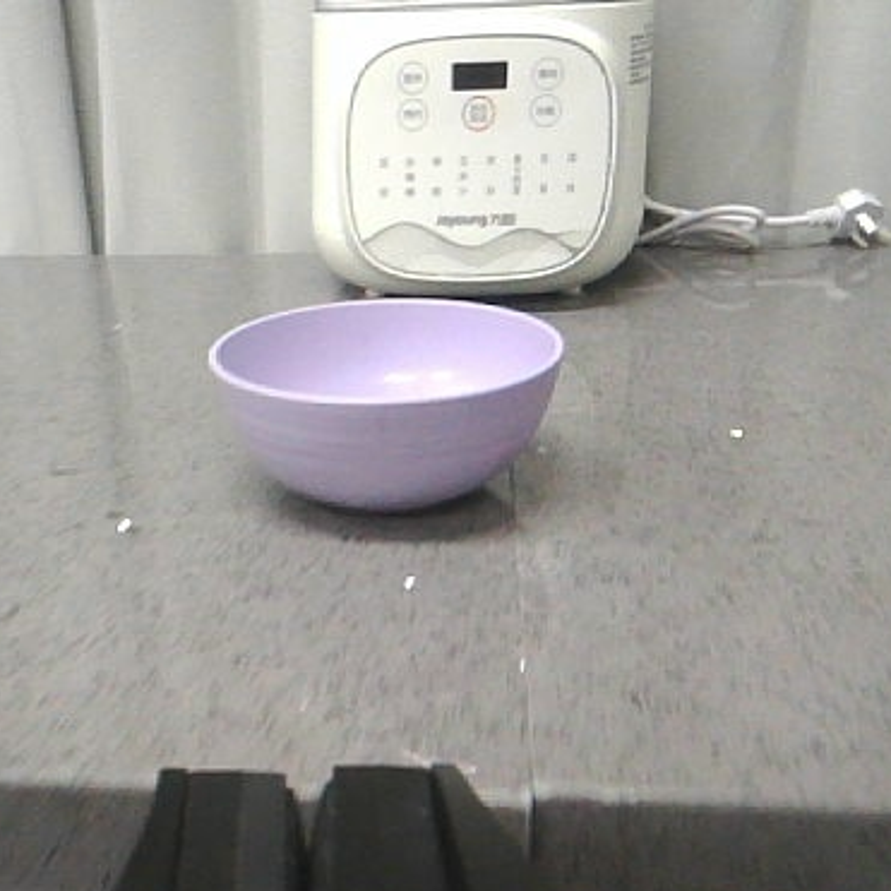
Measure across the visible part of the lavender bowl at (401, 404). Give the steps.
Real span ~ 11.4 cm
Endpoints: (229, 404), (546, 404)
Span in the image = 546 - 229 = 317 px
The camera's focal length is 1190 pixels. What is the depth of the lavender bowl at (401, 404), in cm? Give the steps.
Distance = focal length * real span / span in the image = 1190 * 11.4 / 317 = 42.8 cm
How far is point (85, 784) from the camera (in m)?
0.312
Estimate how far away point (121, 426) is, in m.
0.561
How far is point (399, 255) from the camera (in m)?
0.697
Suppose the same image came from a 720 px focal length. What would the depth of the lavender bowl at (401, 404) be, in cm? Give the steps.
Distance = focal length * real span / span in the image = 720 * 11.4 / 317 = 25.9 cm
